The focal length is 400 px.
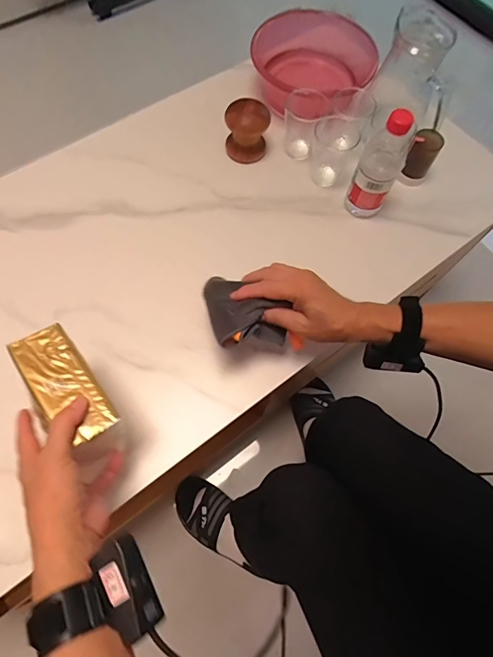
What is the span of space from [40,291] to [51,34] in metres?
1.75

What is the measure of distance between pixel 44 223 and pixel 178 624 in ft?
2.44

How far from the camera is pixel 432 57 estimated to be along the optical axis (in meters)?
0.58

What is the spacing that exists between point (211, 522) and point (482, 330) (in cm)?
67.1

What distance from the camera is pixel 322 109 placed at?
64.2 centimetres

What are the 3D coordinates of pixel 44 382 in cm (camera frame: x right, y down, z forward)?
(-20.2, 5.4, 39.7)

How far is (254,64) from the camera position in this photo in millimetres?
672

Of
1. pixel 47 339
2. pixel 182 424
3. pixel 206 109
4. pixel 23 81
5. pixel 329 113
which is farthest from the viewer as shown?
pixel 23 81

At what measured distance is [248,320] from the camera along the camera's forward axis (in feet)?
1.56

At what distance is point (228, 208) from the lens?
65.9cm

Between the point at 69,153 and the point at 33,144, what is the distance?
1697 millimetres

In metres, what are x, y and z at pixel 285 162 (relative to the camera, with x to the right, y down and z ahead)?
(0.071, -0.303, 0.721)

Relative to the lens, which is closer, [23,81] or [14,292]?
[14,292]

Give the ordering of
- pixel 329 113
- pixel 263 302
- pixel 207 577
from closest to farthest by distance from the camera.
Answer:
pixel 263 302
pixel 329 113
pixel 207 577

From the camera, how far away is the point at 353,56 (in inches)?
31.06

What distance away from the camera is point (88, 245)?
0.64 m

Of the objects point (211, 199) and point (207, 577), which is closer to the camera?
point (211, 199)

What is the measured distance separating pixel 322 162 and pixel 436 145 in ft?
0.62

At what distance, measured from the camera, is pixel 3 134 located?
1.98 meters

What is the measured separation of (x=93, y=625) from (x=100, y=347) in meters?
0.34

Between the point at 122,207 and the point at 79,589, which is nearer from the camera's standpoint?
the point at 79,589

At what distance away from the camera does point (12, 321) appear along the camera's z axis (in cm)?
57.4

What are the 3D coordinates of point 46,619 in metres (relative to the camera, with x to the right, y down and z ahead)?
(-0.147, 0.214, 0.290)
